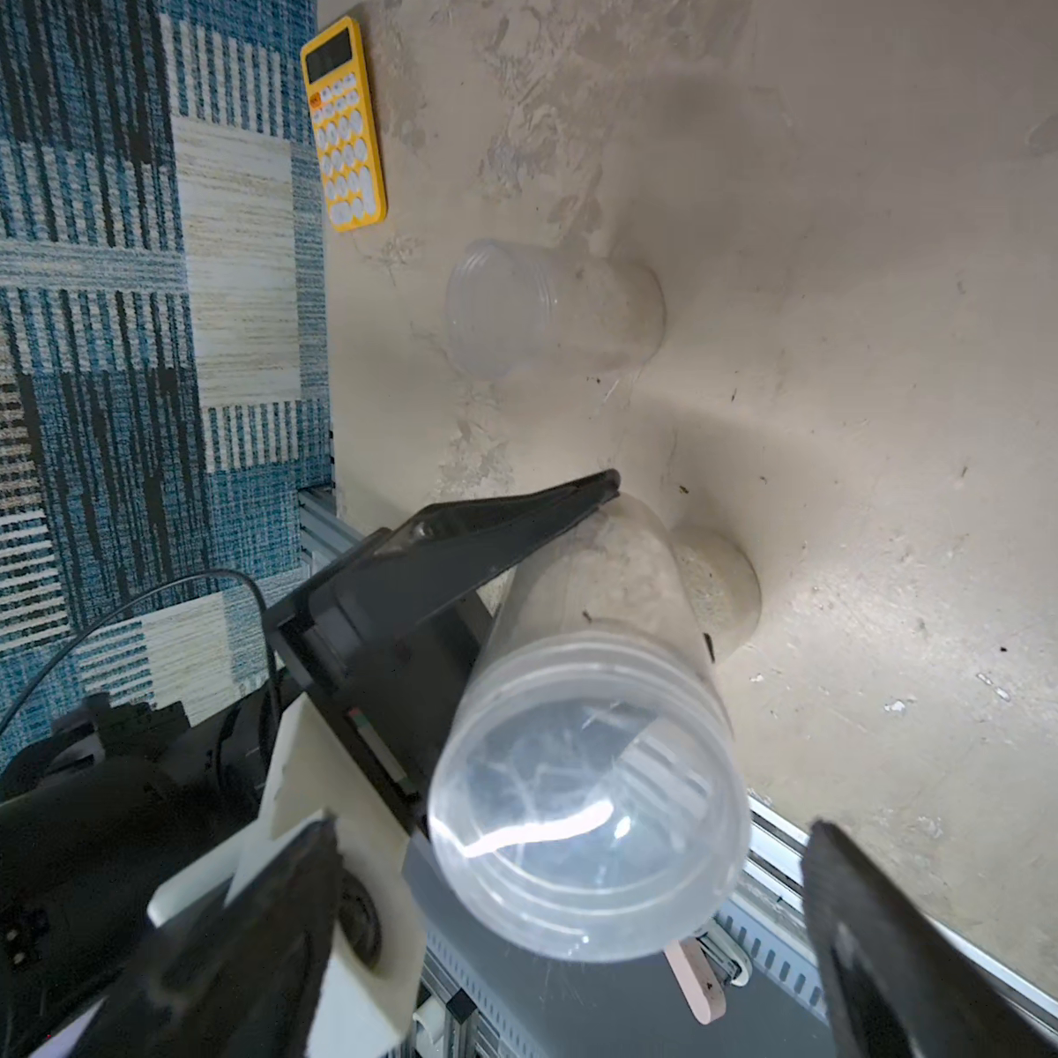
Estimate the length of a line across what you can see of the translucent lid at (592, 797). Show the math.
Actual span ≈ 5.0 cm
Endpoints: (434, 844), (732, 757)
Span in pixels = √((732 - 434)² + (844 - 757)²) = 310 px
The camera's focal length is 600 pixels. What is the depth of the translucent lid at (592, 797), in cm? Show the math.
Depth = focal length × actual span / span in pixels = 600 × 5.0 / 310 = 9.7 cm
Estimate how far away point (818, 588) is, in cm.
34.7
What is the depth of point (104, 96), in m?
0.50
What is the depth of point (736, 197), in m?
0.33
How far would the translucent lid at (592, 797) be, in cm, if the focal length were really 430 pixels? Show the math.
Depth = focal length × actual span / span in pixels = 430 × 5.0 / 310 = 6.9 cm
